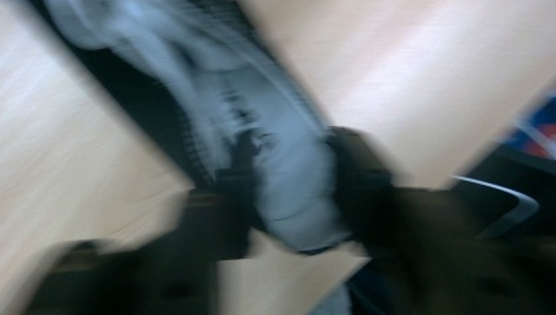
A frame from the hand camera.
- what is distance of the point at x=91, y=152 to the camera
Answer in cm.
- around 16.6 centimeters
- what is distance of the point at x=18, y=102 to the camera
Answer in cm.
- around 15.9 centimeters
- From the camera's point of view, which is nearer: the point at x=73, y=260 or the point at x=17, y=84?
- the point at x=73, y=260
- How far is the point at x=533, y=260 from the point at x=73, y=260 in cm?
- around 9.5 centimeters
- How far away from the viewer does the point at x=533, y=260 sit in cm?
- around 6.1 centimeters
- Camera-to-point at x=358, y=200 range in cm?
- around 8.0 centimeters
